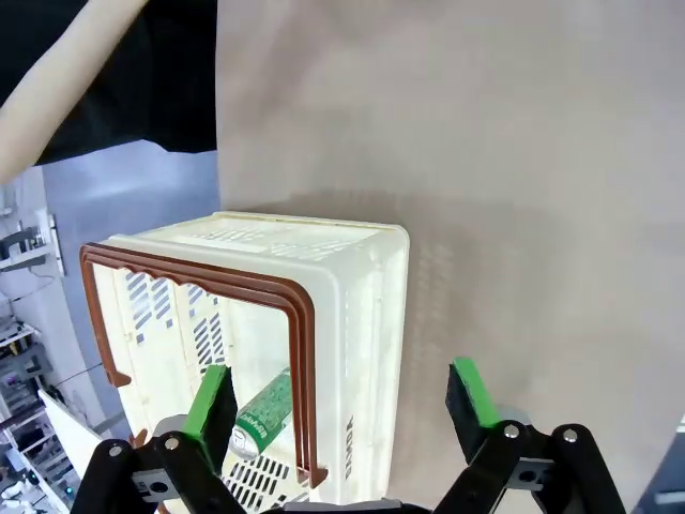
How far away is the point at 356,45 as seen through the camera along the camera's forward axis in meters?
0.35

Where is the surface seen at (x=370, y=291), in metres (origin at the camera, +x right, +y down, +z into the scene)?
(0.023, 0.022, 0.303)

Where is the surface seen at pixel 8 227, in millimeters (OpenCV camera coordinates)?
(-3207, -352, 2739)

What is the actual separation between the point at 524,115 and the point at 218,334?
0.45m

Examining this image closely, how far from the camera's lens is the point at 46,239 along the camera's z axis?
251.0 centimetres

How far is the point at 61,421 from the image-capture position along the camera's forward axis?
1.17 metres

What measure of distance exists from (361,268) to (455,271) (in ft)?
0.44

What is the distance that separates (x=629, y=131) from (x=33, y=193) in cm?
363.4

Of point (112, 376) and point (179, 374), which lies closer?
point (112, 376)

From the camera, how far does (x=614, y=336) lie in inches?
12.34

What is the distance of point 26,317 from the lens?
3338 millimetres

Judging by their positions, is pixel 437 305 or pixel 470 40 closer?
pixel 470 40

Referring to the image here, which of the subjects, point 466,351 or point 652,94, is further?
point 466,351

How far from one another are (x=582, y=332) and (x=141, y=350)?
46.1 centimetres

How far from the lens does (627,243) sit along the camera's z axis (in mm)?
290

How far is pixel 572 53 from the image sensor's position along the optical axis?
26.7 centimetres

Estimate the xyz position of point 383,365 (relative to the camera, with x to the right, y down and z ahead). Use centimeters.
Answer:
(4.2, 9.9, 37.0)

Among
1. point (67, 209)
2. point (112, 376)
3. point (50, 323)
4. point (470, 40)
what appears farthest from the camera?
point (50, 323)

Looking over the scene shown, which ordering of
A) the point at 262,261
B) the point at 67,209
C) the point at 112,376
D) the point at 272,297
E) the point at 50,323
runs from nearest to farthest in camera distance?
the point at 272,297, the point at 262,261, the point at 112,376, the point at 67,209, the point at 50,323

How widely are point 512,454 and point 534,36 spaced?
1.132ft

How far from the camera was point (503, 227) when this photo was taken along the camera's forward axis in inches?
13.41

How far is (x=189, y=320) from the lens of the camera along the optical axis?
0.45 meters

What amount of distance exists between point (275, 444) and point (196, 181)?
1411 mm
